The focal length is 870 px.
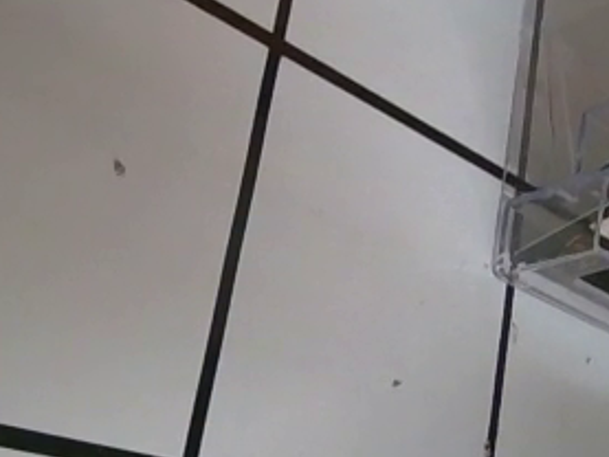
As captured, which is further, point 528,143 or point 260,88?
point 528,143

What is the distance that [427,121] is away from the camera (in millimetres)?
242

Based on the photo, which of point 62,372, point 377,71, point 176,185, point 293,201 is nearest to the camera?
point 62,372

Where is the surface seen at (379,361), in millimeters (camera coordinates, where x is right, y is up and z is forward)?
(18, -33, 221)

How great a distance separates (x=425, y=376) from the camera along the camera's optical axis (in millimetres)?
232

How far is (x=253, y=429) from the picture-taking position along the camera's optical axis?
0.631 feet

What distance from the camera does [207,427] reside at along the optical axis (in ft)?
0.60

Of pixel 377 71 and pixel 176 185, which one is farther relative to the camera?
pixel 377 71

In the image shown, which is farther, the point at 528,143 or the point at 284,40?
the point at 528,143

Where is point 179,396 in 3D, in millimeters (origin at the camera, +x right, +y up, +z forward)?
(-26, -35, 180)

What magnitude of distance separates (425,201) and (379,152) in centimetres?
2.1

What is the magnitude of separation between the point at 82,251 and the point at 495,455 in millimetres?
139

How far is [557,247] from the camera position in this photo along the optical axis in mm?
251

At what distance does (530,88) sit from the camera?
0.28 metres

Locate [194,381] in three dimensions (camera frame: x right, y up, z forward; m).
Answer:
(-0.023, -0.032, 0.183)

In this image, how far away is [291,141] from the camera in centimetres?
20.8

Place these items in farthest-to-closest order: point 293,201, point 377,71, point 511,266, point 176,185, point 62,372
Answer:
point 511,266
point 377,71
point 293,201
point 176,185
point 62,372

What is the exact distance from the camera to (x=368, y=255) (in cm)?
22.2

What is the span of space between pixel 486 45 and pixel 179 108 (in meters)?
0.12

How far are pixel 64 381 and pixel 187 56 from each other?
0.07 meters

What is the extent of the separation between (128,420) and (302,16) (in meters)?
0.10

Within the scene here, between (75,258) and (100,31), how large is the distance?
0.154 feet

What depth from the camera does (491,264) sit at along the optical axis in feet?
0.84
